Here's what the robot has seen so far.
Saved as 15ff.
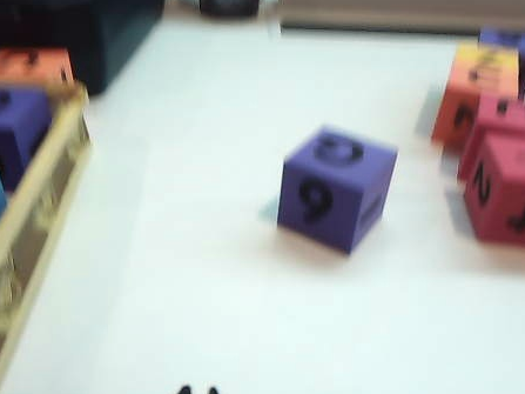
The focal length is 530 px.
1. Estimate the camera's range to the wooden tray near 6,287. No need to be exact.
25 cm.
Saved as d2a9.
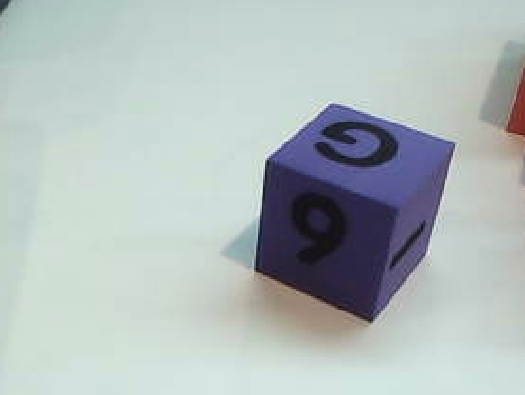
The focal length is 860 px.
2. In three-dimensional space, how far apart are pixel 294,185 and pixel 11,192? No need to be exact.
13 cm.
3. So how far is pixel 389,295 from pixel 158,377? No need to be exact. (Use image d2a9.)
9 cm.
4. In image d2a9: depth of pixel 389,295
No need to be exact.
32 cm.
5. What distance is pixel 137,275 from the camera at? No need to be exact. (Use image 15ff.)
29 cm.
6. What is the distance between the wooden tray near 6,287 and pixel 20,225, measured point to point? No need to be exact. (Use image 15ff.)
3 cm.
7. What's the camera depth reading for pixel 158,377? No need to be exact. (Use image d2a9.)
27 cm.
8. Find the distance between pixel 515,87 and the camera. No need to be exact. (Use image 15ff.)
40 cm.
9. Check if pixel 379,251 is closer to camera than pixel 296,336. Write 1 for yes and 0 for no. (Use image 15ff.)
0
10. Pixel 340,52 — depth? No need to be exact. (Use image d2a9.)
49 cm.
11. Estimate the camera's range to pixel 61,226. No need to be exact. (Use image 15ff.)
31 cm.
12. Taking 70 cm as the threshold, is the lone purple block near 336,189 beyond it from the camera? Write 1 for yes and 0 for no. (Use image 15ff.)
0
